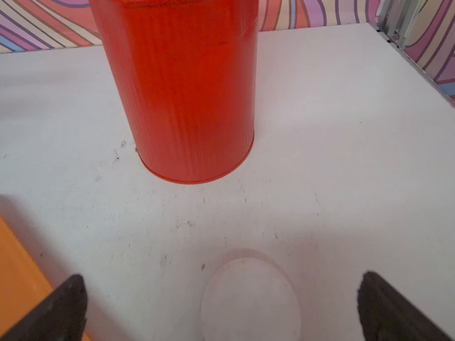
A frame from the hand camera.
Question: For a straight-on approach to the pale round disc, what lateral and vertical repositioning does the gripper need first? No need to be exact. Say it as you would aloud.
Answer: right by twelve millimetres; down by sixty-one millimetres

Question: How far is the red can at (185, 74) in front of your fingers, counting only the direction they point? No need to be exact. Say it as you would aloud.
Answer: ninety-two millimetres

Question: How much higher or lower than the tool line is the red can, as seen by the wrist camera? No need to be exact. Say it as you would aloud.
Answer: up by forty-three millimetres

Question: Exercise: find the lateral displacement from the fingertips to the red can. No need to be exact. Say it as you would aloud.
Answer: left by twenty-four millimetres

